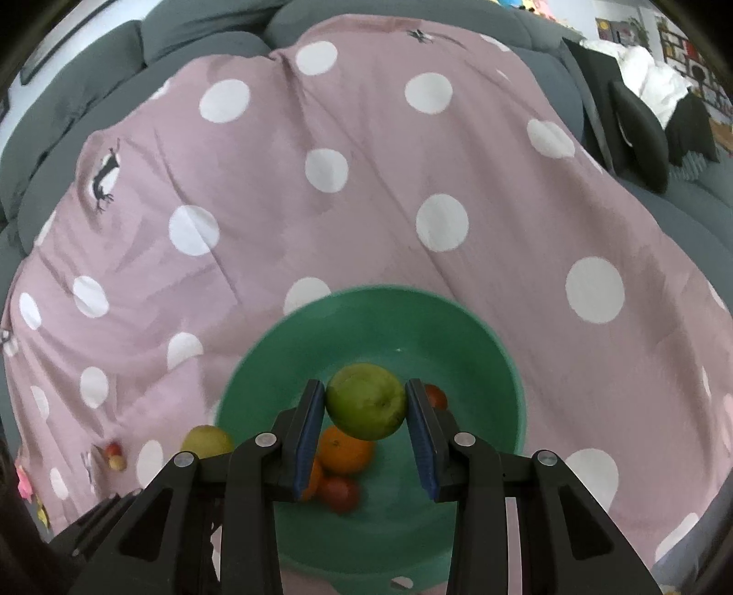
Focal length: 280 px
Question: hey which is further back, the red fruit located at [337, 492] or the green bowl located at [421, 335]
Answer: the green bowl

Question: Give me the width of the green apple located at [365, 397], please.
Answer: approx. 3.4 centimeters

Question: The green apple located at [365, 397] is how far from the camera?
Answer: approx. 10.4 centimeters

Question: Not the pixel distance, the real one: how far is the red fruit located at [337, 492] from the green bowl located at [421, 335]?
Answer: approx. 14.1 centimeters

